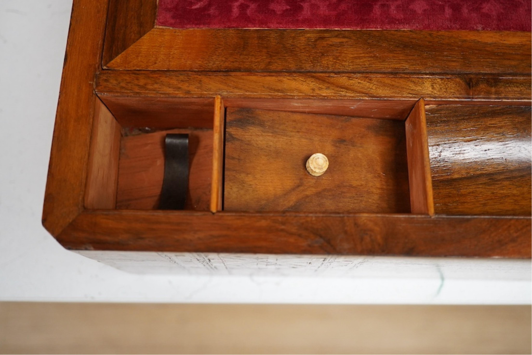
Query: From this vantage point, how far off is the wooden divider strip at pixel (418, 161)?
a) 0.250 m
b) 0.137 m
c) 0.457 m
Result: a)
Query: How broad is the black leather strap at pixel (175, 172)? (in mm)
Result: 11 mm
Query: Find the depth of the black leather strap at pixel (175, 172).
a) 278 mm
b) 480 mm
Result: a)
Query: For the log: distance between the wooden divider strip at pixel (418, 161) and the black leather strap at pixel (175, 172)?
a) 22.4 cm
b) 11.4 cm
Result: b)
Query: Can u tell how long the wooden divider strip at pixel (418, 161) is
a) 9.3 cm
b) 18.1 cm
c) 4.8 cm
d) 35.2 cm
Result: c)
